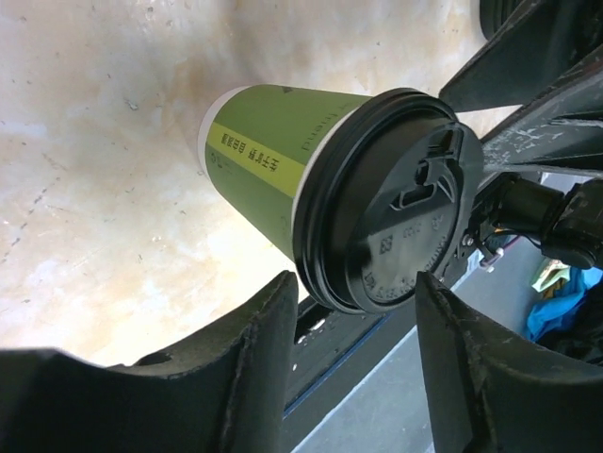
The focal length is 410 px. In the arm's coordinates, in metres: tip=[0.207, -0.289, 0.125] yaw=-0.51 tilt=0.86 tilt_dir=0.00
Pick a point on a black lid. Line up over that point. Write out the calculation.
Black lid: pixel (388, 191)
Going straight down, the gripper lands at: (355, 279)
Error right in the picture ≈ 0.005 m
Error up in the picture ≈ 0.036 m
Picture right, in the arm's axes = (cos(yaw), sin(yaw)) = (cos(-0.51), sin(-0.51)) = (0.873, -0.488)
Picture up, in the arm's axes = (-sin(yaw), cos(yaw)) = (0.488, 0.873)
Move = error right * picture right + error up * picture up = 0.005 * (0.873, -0.488) + 0.036 * (0.488, 0.873) = (0.022, 0.029) m
Target = tip + move = (0.207, -0.289) + (0.022, 0.029) = (0.229, -0.260) m
Length of the move = sqrt(0.022^2 + 0.029^2) = 0.036 m
Lined up to begin with (within 0.02 m)? 0.036 >= 0.02, so no
